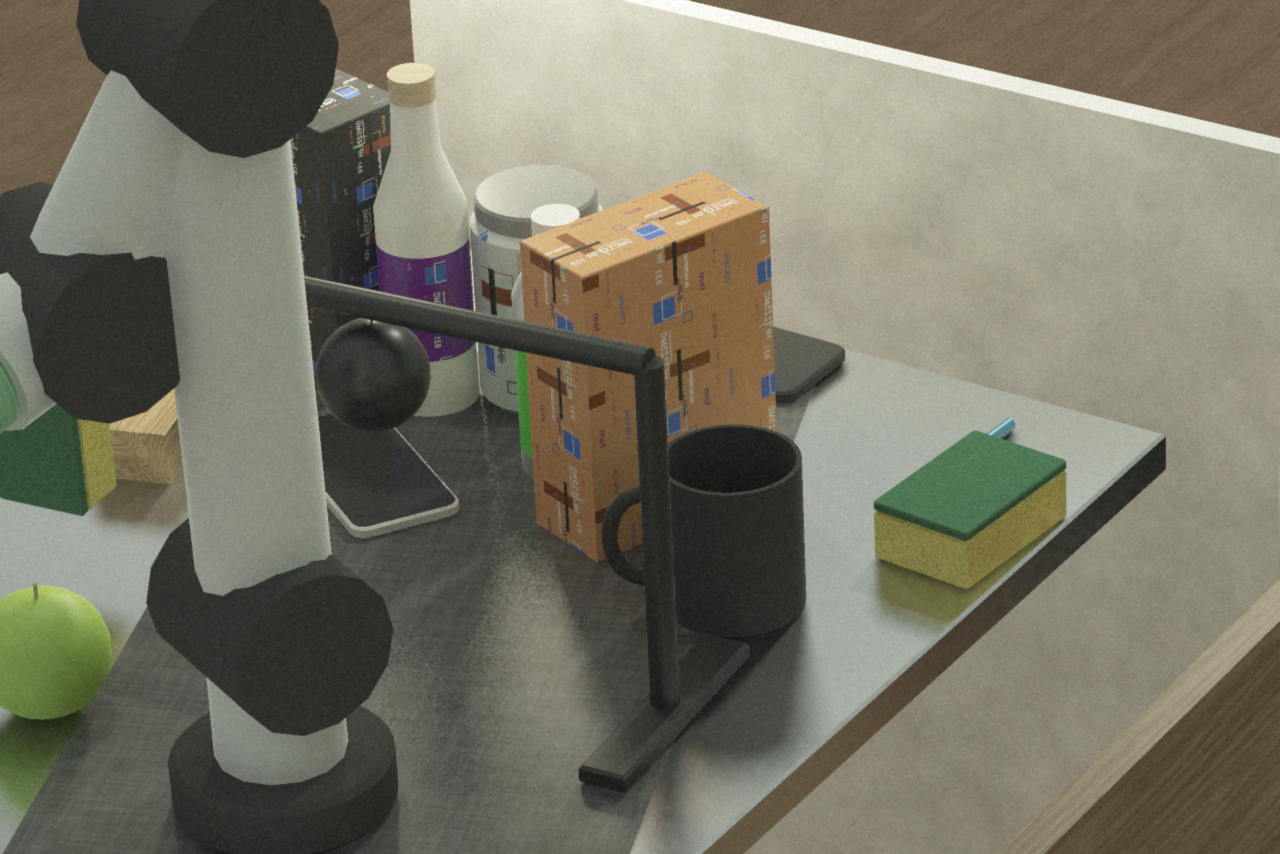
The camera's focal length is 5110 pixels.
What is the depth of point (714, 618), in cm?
304.6
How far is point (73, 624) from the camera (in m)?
2.970
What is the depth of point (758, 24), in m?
3.486
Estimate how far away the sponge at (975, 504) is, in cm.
328.9
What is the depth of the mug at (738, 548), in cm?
312.4
